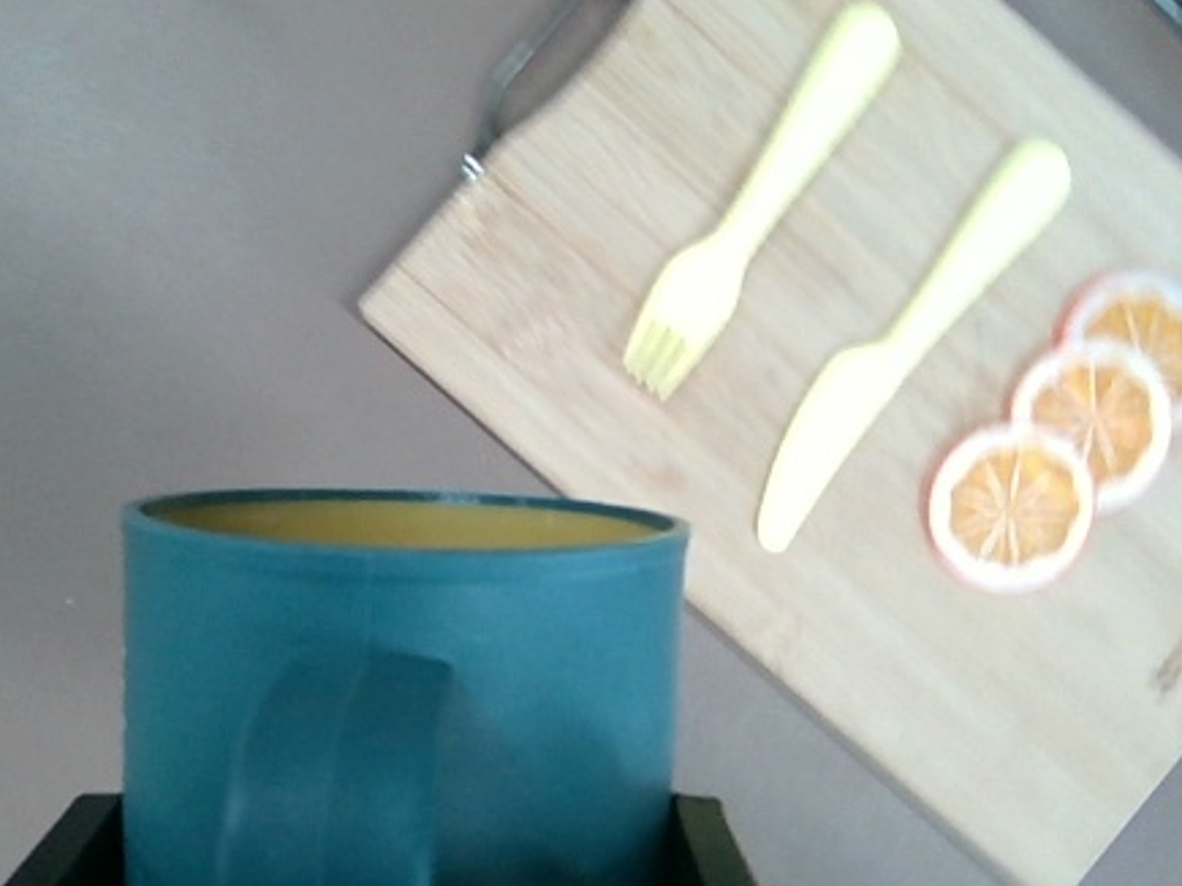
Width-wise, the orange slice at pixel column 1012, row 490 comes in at 0.06 meters.
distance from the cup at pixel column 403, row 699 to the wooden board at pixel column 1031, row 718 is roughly 0.35 meters
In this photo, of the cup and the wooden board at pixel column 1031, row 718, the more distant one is the wooden board.
